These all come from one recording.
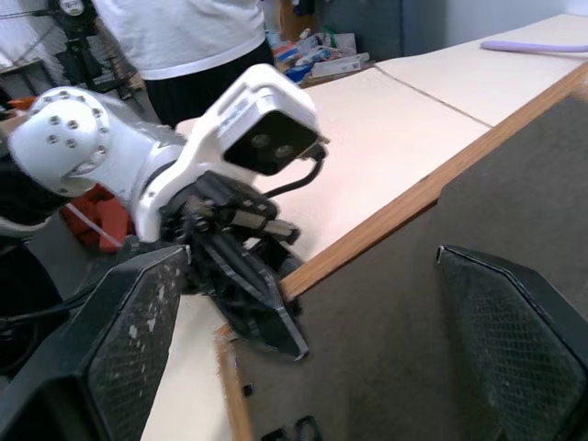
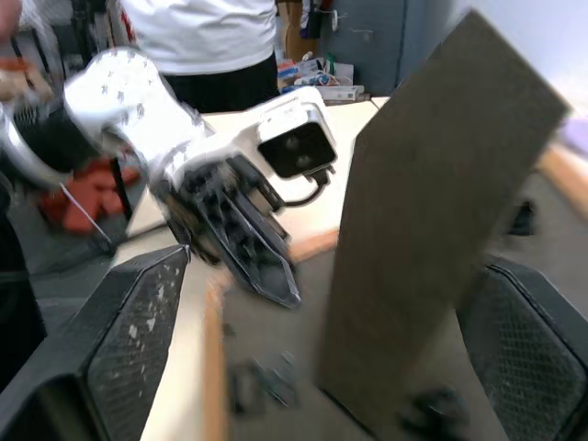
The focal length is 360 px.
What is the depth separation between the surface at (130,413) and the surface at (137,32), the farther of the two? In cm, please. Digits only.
73.4
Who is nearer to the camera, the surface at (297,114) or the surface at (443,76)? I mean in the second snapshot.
surface at (443,76)
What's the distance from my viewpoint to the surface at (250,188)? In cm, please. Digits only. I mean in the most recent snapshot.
20.8
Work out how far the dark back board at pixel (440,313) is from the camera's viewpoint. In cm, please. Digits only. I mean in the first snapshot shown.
10.9
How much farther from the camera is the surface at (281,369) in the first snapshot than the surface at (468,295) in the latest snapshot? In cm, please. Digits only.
4.5
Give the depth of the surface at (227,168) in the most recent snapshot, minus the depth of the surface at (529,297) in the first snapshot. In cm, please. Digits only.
13.6
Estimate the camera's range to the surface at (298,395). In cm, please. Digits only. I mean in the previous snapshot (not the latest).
12.5
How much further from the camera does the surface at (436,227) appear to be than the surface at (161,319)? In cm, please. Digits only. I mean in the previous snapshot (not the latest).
3.6
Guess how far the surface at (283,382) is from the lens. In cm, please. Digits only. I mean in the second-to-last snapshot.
12.8
